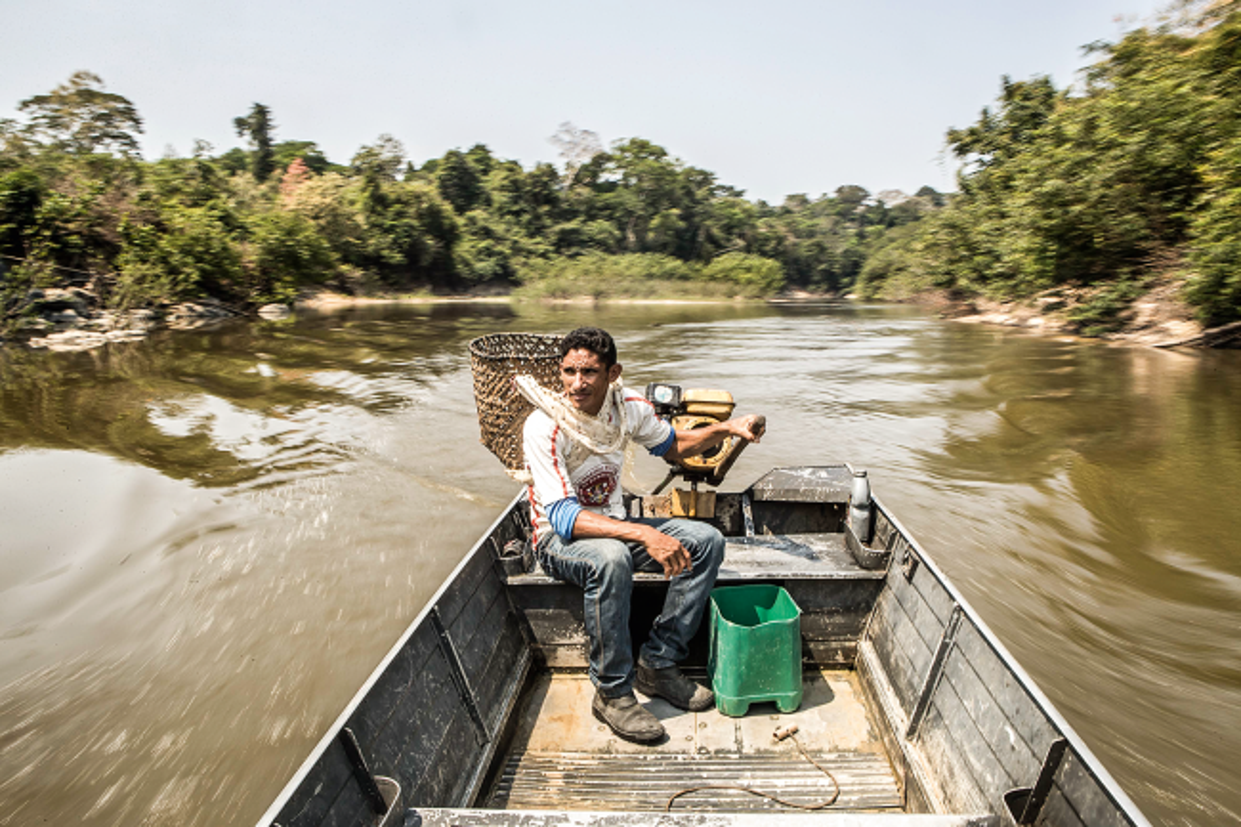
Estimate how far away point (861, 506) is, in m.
3.146
